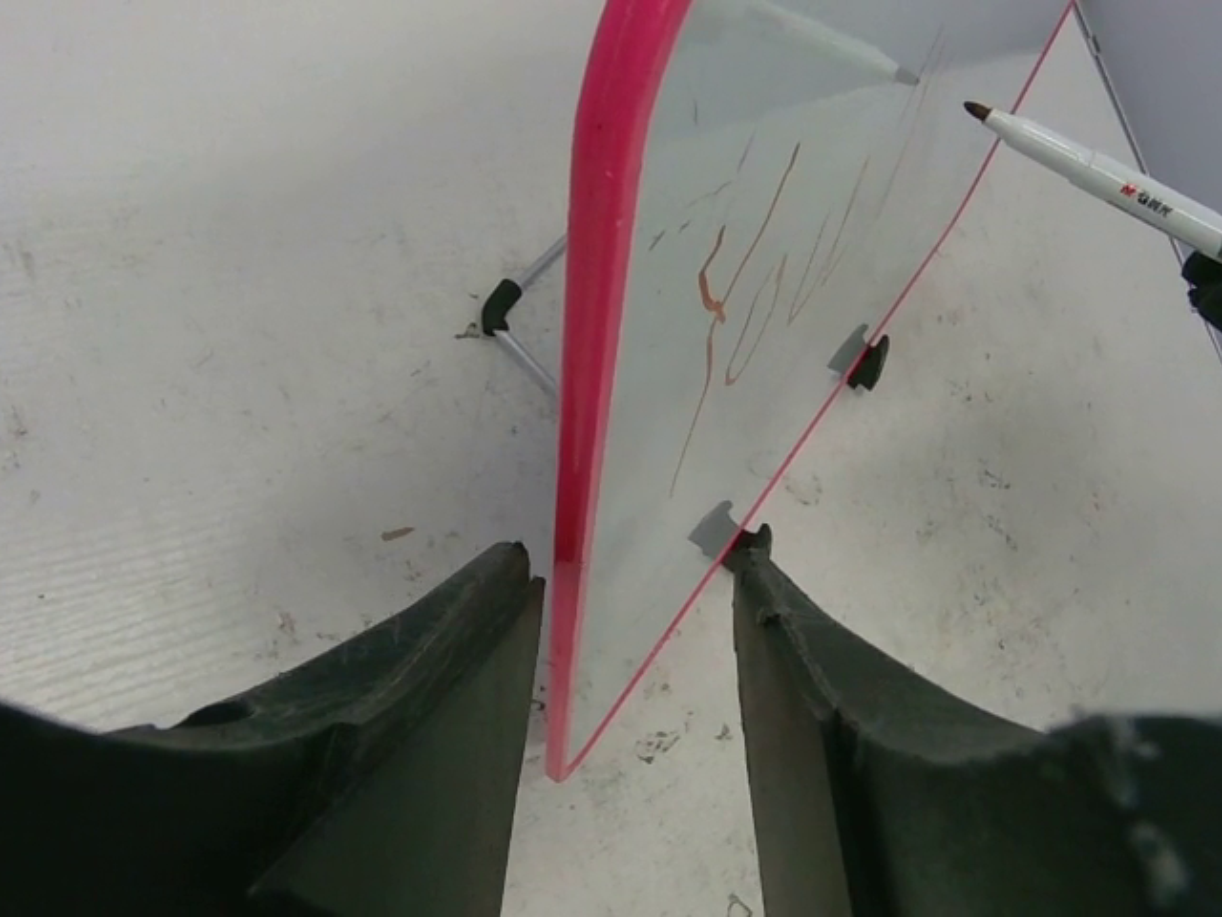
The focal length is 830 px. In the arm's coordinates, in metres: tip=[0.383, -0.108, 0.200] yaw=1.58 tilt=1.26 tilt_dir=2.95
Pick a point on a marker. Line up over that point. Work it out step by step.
Marker: at (1093, 170)
Where the gripper would land: (382, 651)
Offset right in the image ≈ 0.119 m
Offset up in the image ≈ 0.112 m
Image right, in the arm's axes = (cos(yaw), sin(yaw)) = (cos(1.58), sin(1.58)) = (-0.009, 1.000)
Image up, in the arm's axes = (-sin(yaw), cos(yaw)) = (-1.000, -0.009)
Move = offset right * image right + offset up * image up = 0.119 * (-0.009, 1.000) + 0.112 * (-1.000, -0.009) = (-0.113, 0.118) m
Target = tip + move = (0.383, -0.108) + (-0.113, 0.118) = (0.270, 0.010) m
Length of the move = sqrt((-0.113)^2 + 0.118^2) = 0.163 m
Lined up before moving (within 0.02 m)? 0.163 >= 0.02, so no
